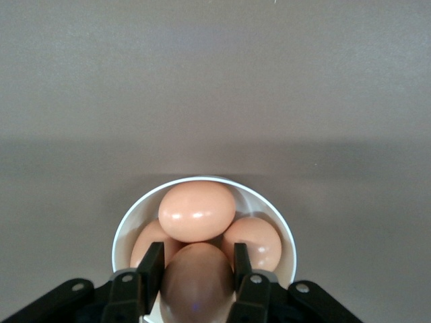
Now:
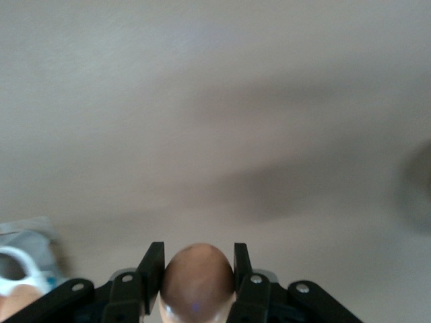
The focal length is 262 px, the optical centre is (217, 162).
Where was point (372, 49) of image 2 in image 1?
[53, 55]
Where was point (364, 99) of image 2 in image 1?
[47, 114]
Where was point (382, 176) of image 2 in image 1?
[78, 220]
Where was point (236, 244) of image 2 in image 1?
on the gripper
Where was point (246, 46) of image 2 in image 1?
out of view
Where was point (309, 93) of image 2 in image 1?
out of view
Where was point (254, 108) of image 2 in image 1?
out of view
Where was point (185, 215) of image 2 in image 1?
out of view
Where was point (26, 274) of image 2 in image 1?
out of view
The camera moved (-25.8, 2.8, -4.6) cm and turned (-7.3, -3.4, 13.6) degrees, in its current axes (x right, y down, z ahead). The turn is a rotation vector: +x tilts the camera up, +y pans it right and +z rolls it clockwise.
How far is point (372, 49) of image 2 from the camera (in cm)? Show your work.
In image 1: (53, 55)
Lens distortion: small
Corrected for the turn = (53, 55) rotated by (7.3, 3.4, -13.6) degrees = (42, 61)
Shift in x = 42 - 372 = -330 px
Pixels from centre = 42 - 217 = -175 px
Depth = (focal length × move right - pixels from centre × move ahead) / shift = (262 × (-25.8) - (-175) × (-4.6)) / (-330) = (-6759.6 - 805) / (-330) = -7564.6 / (-330) = 22.9 cm
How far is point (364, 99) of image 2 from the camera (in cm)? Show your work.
In image 1: (47, 114)
Lens distortion: small
Corrected for the turn = (47, 114) rotated by (7.3, 3.4, -13.6) degrees = (55, 121)
Shift in x = 55 - 364 = -309 px
Pixels from centre = 55 - 217 = -162 px
Depth = (focal length × move right - pixels from centre × move ahead) / shift = (262 × (-25.8) - (-162) × (-4.6)) / (-309) = (-6759.6 - 745.2) / (-309) = -7504.8 / (-309) = 24.3 cm
